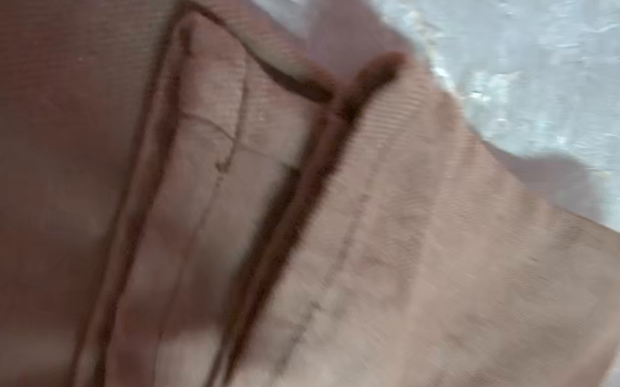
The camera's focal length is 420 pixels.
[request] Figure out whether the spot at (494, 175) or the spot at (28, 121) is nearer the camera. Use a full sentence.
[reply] Looking at the spot at (28, 121) and the spot at (494, 175), what sits nearer the lens is the spot at (28, 121).
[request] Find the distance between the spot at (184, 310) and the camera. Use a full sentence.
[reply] The camera is separated from the spot at (184, 310) by 0.10 m.
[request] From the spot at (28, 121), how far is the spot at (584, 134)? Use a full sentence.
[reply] The distance from the spot at (28, 121) to the spot at (584, 134) is 0.25 m.
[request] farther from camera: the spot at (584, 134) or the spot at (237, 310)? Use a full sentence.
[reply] Between the spot at (584, 134) and the spot at (237, 310), the object deeper in the scene is the spot at (584, 134).
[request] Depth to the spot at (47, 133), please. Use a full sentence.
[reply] Looking through the camera, the spot at (47, 133) is about 0.08 m away.
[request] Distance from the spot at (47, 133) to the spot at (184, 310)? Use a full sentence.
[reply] The vector from the spot at (184, 310) to the spot at (47, 133) has a length of 0.05 m.
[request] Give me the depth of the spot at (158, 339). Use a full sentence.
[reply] The camera sees the spot at (158, 339) at a depth of 0.10 m.
